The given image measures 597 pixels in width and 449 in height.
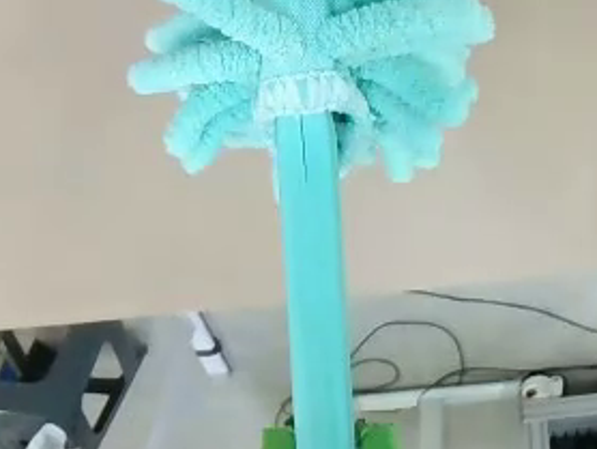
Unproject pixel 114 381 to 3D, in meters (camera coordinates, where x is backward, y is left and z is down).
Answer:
(-2.015, 0.489, 0.417)

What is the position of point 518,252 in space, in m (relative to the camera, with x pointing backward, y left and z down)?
(-0.532, -0.154, 0.019)

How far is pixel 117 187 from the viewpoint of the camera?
0.53 meters

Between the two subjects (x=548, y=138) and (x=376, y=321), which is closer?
(x=548, y=138)

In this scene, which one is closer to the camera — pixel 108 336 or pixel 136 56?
pixel 136 56

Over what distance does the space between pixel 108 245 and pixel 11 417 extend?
4.286 ft

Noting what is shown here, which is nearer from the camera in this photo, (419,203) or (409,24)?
(409,24)

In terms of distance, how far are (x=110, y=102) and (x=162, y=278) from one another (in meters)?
0.16

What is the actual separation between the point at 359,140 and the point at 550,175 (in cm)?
38.8

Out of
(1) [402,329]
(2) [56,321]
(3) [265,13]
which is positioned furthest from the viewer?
(1) [402,329]

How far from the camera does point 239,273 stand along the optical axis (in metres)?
0.57

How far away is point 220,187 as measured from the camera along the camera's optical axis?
52.2 cm

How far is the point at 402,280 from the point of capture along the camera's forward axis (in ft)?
1.84

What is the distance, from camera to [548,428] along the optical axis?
1.84 metres

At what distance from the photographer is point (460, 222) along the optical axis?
0.52 metres

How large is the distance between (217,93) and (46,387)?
1727 mm

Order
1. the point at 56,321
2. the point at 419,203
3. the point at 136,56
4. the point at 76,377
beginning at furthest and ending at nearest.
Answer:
the point at 76,377 → the point at 56,321 → the point at 419,203 → the point at 136,56

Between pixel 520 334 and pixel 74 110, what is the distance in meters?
1.55

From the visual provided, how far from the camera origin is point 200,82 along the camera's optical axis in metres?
0.13

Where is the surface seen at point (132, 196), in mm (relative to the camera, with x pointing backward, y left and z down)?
(-534, 115, -20)

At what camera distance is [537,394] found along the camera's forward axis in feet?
6.20

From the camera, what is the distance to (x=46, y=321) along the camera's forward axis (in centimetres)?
63.7

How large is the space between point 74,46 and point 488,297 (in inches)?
57.43
